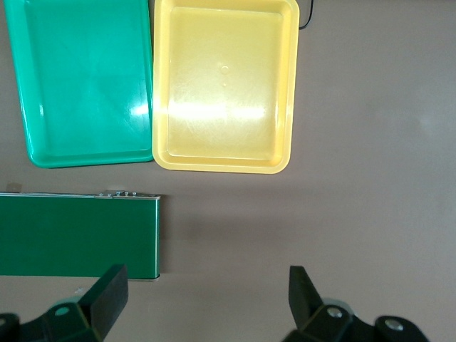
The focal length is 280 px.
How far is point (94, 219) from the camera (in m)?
0.494
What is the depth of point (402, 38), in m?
0.541
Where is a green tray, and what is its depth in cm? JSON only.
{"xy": [85, 153], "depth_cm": 54.6}
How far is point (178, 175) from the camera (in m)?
0.558
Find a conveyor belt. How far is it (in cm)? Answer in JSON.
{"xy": [78, 235], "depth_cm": 49.6}
